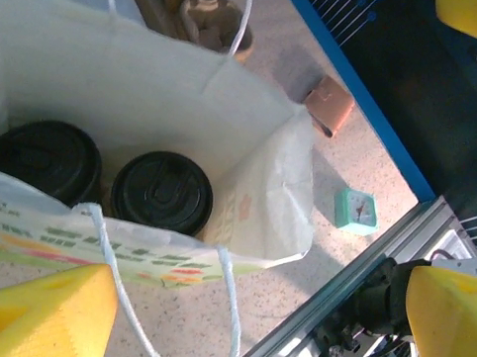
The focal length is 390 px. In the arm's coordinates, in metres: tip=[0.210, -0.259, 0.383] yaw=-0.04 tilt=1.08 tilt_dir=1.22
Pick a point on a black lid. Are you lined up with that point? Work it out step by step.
Black lid: pixel (161, 190)
Where the gripper would land if lowered vertically: (71, 342)
Offset right in the picture ≈ 0.029 m
Offset up in the picture ≈ 0.113 m
Picture right, in the arm's axes = (cos(yaw), sin(yaw)) = (cos(-0.04), sin(-0.04)) = (0.999, -0.040)
Picture up, in the arm's axes = (-sin(yaw), cos(yaw)) = (0.040, 0.999)
Move = offset right × picture right + offset up × picture up = 0.029 × (0.999, -0.040) + 0.113 × (0.040, 0.999) = (0.033, 0.112) m
Target = tip + move = (0.210, -0.259) + (0.033, 0.112) = (0.243, -0.147) m
Length of the move = √(0.033² + 0.112²) = 0.117 m
Lined up (within 0.02 m)? 0.117 ≥ 0.02, so no
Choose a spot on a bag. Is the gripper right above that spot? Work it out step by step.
Bag: pixel (28, 56)
Where the gripper would land if lowered vertically: (71, 342)
Offset right in the picture ≈ -0.092 m
Offset up in the picture ≈ 0.170 m
Picture right, in the arm's axes = (cos(yaw), sin(yaw)) = (cos(-0.04), sin(-0.04)) = (0.999, -0.040)
Picture up, in the arm's axes = (-sin(yaw), cos(yaw)) = (0.040, 0.999)
Move = offset right × picture right + offset up × picture up = -0.092 × (0.999, -0.040) + 0.170 × (0.040, 0.999) = (-0.085, 0.174) m
Target = tip + move = (0.210, -0.259) + (-0.085, 0.174) = (0.125, -0.085) m
Length of the move = √((-0.085)² + 0.174²) = 0.194 m
Lined up (within 0.02 m)? 0.194 ≥ 0.02, so no
